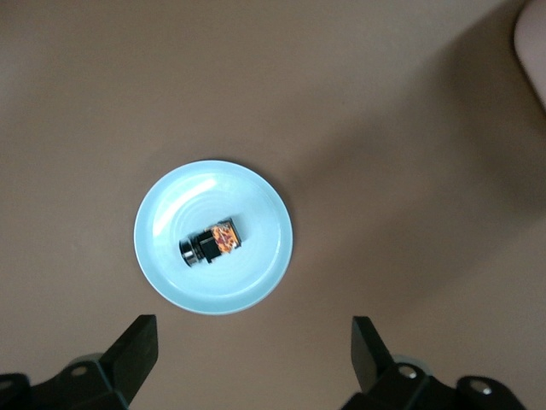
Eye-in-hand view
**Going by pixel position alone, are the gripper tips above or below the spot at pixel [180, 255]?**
The gripper tips appear below the spot at pixel [180, 255] in the photo.

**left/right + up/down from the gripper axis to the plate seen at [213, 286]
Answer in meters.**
To line the gripper up with the plate seen at [213, 286] in its own frame, it should move 0.067 m to the left and 0.056 m down.

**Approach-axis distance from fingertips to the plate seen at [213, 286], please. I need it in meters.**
About 0.244 m along the axis.

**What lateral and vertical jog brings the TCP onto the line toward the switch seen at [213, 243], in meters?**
The move is 0.061 m to the left and 0.004 m up.

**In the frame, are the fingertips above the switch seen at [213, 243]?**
No.

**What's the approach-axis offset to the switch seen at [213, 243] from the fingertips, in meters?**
About 0.214 m.

